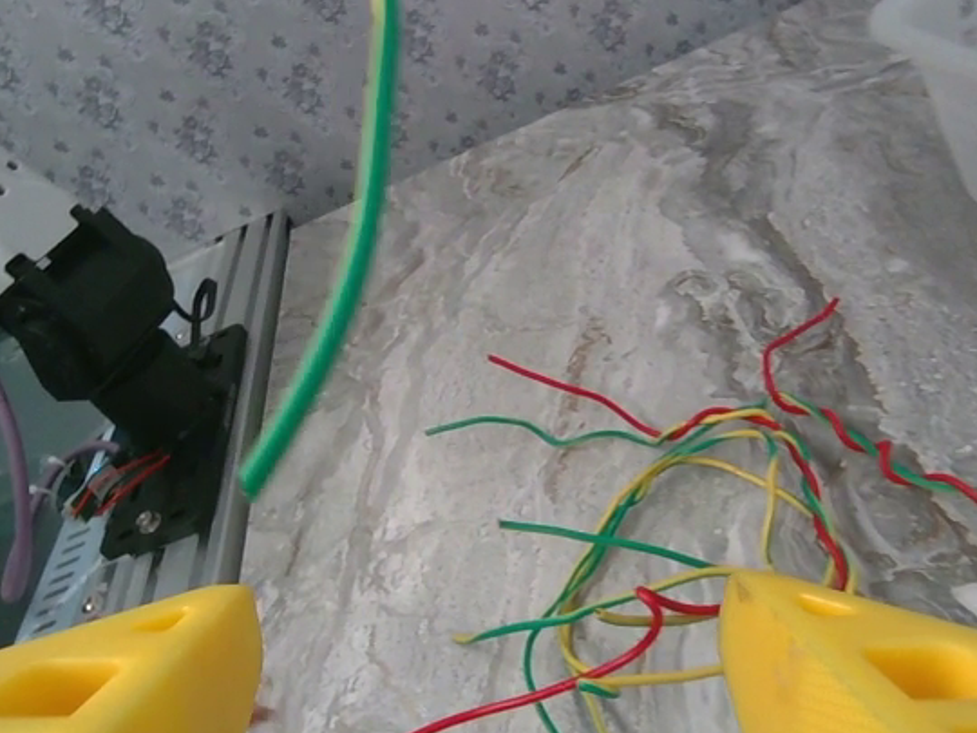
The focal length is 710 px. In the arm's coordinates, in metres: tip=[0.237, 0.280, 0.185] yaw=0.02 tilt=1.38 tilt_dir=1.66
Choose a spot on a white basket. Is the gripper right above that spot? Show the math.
White basket: at (974, 22)
Spot straight below the gripper: below the picture
Gap right in the picture ≈ 0.218 m
Gap up in the picture ≈ 0.295 m
Picture right, in the arm's axes = (cos(yaw), sin(yaw)) = (cos(0.02), sin(0.02)) = (1.000, 0.020)
Picture up, in the arm's axes = (-sin(yaw), cos(yaw)) = (-0.020, 1.000)
Move = gap right * picture right + gap up * picture up = 0.218 * (1.000, 0.020) + 0.295 * (-0.020, 1.000) = (0.212, 0.299) m
Goal = tip + move = (0.237, 0.280) + (0.212, 0.299) = (0.449, 0.579) m
Distance to move = sqrt(0.212^2 + 0.299^2) = 0.367 m
Lined up (within 0.02 m)? 0.367 >= 0.02, so no
